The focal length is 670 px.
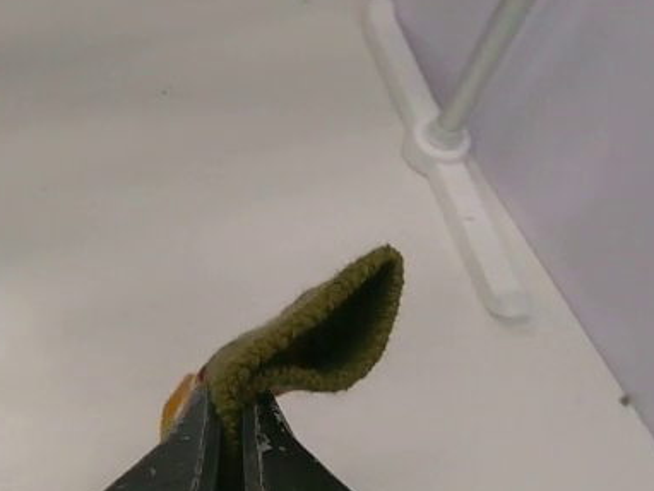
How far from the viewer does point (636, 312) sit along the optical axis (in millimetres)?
560

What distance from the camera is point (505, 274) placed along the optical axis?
0.60 metres

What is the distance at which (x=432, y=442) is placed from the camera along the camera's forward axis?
1.689ft

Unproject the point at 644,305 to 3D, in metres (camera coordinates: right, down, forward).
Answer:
(0.248, 0.048, 0.552)

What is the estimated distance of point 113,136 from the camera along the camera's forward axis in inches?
23.21

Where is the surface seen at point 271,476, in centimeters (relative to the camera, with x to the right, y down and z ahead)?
(-0.8, 3.2, 9.1)

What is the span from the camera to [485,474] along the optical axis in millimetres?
513

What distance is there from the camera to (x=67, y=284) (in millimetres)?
504

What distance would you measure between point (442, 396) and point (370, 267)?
41.6cm

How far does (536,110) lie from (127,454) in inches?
17.11

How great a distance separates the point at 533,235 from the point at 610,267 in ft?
0.27

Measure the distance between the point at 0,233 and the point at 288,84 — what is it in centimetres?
31.0

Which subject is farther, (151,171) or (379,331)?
(151,171)

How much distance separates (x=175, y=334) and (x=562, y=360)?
0.33 meters

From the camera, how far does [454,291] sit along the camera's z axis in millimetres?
594

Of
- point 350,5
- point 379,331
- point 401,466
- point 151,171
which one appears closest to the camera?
point 379,331

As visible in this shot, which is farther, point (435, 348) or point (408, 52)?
point (408, 52)

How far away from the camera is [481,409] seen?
0.54m

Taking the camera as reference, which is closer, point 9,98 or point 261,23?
point 9,98

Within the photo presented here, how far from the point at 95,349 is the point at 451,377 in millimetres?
283

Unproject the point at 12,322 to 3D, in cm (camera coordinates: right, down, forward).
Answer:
(-23.5, 5.7, 47.6)

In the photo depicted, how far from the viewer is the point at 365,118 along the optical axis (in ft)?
2.22

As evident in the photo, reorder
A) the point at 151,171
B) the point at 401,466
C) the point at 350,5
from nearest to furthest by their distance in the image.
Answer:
the point at 401,466 → the point at 151,171 → the point at 350,5
